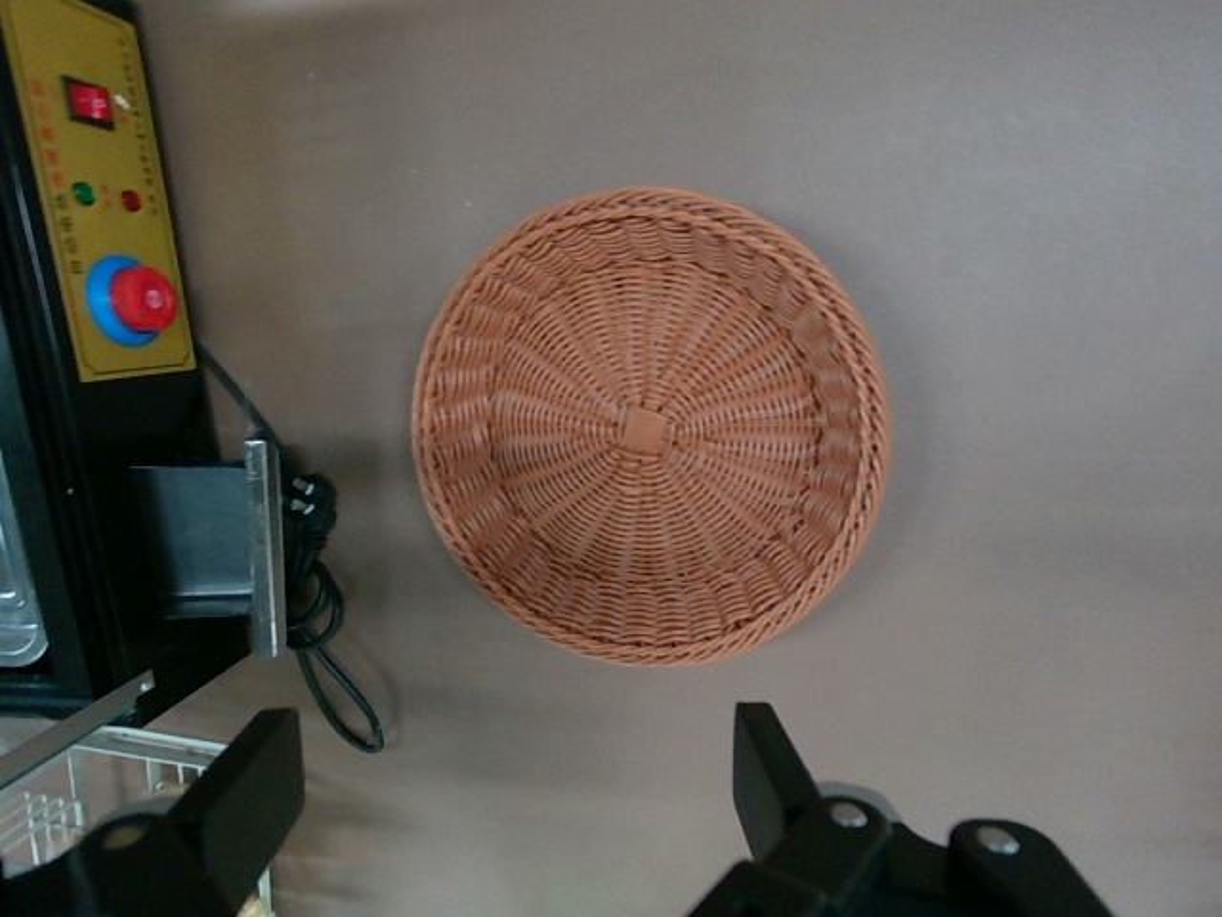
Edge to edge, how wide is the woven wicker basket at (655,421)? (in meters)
Maybe 0.286 meters.
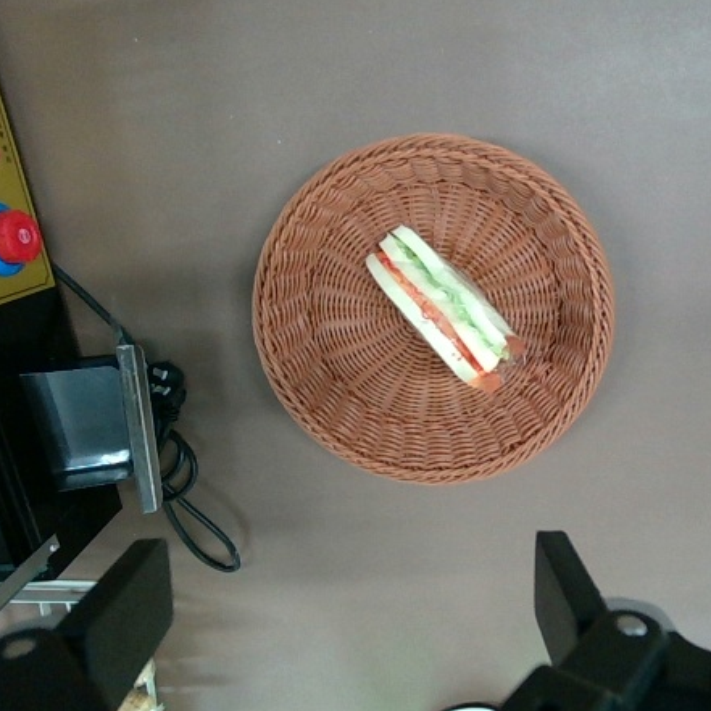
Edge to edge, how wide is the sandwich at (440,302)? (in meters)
Maybe 0.053 meters.
